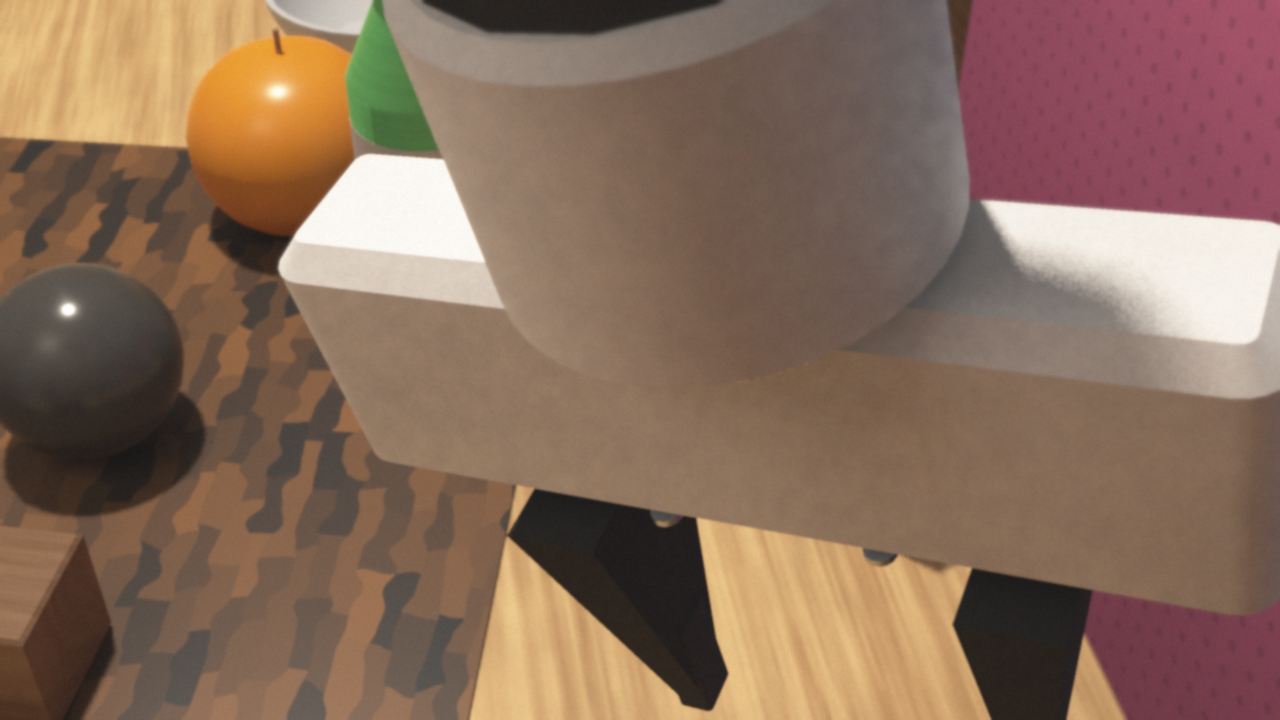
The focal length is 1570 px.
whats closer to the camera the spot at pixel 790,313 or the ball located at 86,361 the spot at pixel 790,313
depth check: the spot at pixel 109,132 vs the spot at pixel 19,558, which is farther the spot at pixel 109,132
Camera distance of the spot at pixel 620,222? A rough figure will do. 17 cm
